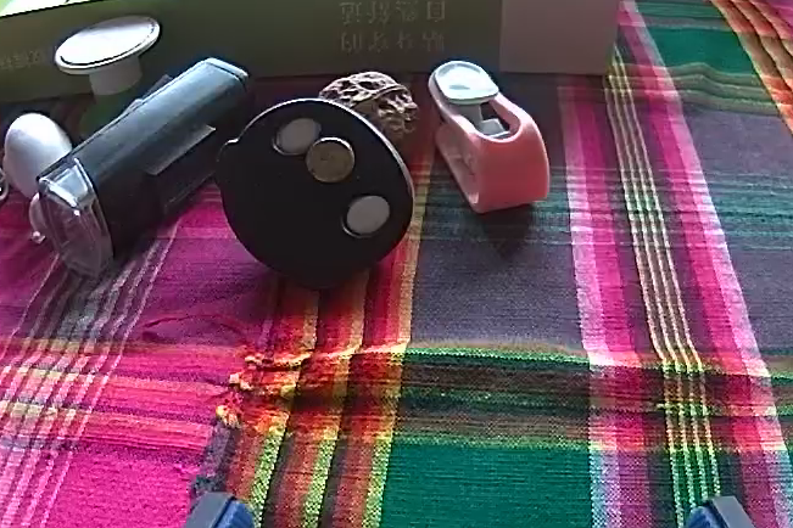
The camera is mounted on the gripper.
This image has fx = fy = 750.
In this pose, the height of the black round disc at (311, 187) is 2.6 cm.
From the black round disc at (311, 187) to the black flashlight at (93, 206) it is 5.2 cm.
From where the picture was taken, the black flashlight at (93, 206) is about 15.7 cm away.
